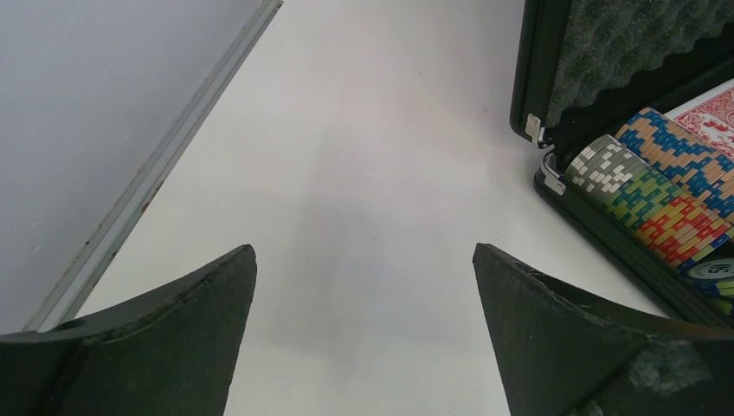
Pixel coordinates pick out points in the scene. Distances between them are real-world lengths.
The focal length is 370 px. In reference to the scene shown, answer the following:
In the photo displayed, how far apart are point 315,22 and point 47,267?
0.332 metres

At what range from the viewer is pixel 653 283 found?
0.207 metres

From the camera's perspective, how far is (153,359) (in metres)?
0.079

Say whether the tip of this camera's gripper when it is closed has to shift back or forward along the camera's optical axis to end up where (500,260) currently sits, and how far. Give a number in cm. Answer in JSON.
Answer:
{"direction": "back", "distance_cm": 2.7}

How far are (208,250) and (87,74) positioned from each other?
16.3 centimetres

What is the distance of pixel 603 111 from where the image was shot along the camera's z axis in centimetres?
25.3

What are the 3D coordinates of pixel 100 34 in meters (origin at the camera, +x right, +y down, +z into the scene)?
(-0.204, -0.133, 0.280)

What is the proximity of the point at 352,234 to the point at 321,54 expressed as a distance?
0.687 ft

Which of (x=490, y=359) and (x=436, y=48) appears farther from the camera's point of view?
(x=436, y=48)

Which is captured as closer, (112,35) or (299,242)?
(299,242)

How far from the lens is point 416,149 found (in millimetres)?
300

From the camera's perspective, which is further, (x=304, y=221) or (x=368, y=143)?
(x=368, y=143)

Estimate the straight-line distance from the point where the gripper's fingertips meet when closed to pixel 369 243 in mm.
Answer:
107

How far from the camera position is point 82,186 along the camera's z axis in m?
0.284

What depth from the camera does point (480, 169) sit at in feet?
0.940

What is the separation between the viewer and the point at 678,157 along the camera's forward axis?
0.745ft

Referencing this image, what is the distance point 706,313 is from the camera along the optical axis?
190 mm

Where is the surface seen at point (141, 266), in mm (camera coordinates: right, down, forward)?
(-156, 39, 254)

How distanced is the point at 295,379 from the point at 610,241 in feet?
0.668

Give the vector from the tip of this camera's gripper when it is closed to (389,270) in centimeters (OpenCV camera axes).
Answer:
(1.5, 2.2, 9.6)

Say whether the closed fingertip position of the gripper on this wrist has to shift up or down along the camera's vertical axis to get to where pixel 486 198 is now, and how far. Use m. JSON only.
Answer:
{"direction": "up", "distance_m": 0.026}

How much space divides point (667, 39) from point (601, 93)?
0.207 ft

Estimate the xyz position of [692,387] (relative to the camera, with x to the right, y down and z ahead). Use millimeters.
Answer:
(47, 26, 53)

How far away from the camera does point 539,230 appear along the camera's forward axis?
0.256 m

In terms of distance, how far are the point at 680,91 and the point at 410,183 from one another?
0.209 m

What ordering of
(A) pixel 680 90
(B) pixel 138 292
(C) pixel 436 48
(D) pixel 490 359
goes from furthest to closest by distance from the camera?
(C) pixel 436 48, (A) pixel 680 90, (B) pixel 138 292, (D) pixel 490 359

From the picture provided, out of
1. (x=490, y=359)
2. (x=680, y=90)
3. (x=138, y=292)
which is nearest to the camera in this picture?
(x=490, y=359)
